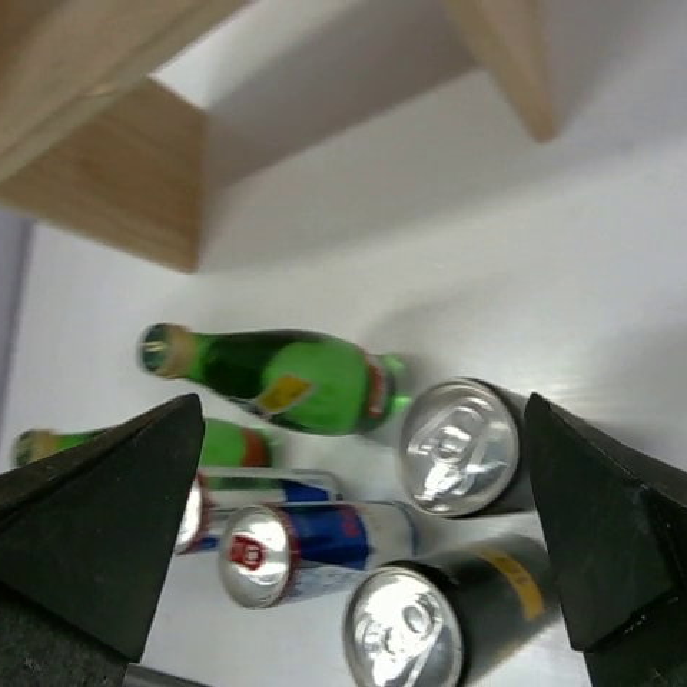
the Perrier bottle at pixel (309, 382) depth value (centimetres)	34
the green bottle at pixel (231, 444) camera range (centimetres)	44
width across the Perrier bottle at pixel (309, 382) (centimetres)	5
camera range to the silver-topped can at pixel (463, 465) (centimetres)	22
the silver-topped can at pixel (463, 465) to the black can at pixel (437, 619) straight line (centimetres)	6
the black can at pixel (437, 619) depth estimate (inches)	8
